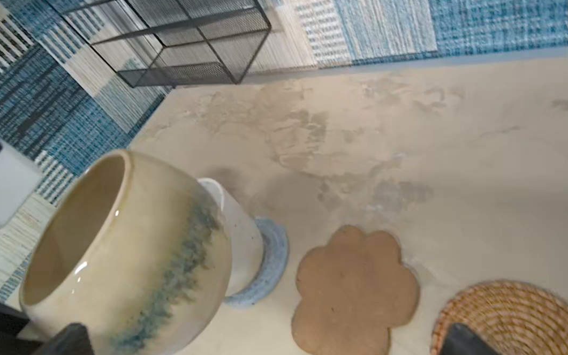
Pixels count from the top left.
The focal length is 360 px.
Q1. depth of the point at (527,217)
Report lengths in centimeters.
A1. Approximately 32.0 cm.

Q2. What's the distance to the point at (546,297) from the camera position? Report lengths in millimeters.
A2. That's 280 mm.

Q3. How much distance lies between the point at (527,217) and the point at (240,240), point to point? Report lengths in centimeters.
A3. Looks like 25.3 cm.

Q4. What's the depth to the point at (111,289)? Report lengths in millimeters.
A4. Its depth is about 160 mm.

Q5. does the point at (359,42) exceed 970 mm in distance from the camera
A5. no

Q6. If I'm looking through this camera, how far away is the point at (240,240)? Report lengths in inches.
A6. About 14.3 in from the camera.

